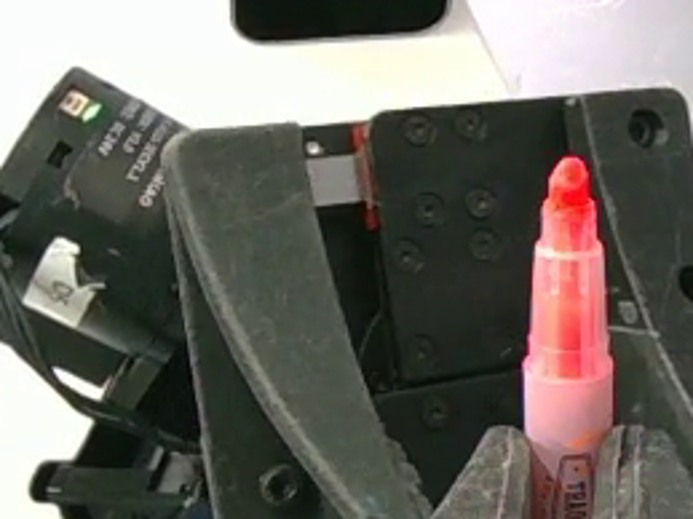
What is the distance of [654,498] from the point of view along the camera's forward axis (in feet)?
0.348

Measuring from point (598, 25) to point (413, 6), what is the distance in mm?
564

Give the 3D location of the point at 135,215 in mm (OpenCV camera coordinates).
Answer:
(-45, -9, 281)

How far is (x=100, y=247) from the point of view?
0.918 feet

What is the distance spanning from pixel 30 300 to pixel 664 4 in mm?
579

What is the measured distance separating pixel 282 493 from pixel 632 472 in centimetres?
9.7

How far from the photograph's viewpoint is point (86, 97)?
0.940ft

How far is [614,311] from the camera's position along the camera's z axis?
20.2 cm

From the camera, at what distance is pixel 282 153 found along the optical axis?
8.06 inches

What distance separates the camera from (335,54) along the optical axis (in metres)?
0.233

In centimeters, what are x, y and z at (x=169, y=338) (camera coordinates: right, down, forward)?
(-4.0, 2.0, 30.0)

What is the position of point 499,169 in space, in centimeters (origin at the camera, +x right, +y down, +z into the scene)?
(2.9, -1.7, 21.7)

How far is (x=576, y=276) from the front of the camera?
0.140 metres

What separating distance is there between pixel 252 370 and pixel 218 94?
0.568m

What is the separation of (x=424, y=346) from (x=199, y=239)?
45 mm

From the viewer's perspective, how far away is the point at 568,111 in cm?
21.7

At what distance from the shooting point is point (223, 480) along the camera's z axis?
20.2 cm
